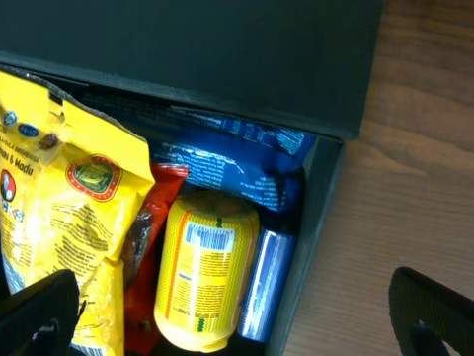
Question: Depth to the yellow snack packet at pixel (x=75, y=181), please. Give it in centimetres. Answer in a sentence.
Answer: Its depth is about 16.1 cm.

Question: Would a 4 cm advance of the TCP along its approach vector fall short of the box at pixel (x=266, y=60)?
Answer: Yep

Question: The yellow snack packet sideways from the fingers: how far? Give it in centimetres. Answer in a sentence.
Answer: I'd say 7.8 cm left.

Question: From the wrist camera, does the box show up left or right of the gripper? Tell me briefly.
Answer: The box? right.

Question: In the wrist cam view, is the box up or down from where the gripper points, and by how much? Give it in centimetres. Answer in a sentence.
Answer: That's 5.9 cm up, gripper frame.

